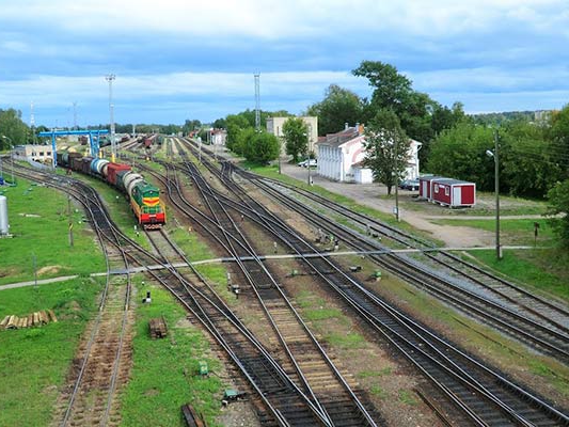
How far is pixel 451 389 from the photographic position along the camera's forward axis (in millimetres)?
18116

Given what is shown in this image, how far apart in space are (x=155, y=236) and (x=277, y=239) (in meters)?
8.17

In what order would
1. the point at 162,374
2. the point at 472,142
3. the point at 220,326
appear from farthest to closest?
the point at 472,142, the point at 220,326, the point at 162,374

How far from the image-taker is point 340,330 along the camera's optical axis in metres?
23.8

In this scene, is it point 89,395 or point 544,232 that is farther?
point 544,232

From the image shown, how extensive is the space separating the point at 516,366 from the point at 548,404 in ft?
9.66

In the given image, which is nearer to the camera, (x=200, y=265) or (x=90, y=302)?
(x=90, y=302)

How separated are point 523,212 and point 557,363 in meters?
35.0

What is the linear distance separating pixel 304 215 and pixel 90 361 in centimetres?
3351

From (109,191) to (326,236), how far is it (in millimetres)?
36146

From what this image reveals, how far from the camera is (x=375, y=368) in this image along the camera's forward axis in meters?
19.8

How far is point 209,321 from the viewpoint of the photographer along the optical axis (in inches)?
970

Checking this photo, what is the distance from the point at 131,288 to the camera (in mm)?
30665

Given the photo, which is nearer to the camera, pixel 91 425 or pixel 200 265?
pixel 91 425

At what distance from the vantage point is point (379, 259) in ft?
118

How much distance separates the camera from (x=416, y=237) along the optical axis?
42128 mm

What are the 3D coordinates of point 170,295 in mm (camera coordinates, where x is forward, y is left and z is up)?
(29210, 4946, -3537)

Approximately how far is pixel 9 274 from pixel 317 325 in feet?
59.6

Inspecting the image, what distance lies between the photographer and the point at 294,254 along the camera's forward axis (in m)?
37.5

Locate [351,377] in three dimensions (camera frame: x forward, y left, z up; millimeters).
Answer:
(19156, -1902, -4635)

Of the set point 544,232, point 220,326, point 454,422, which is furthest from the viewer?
point 544,232

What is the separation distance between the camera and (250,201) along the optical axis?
62460 millimetres

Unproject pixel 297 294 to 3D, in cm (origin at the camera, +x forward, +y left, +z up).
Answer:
(2911, -55, -347)
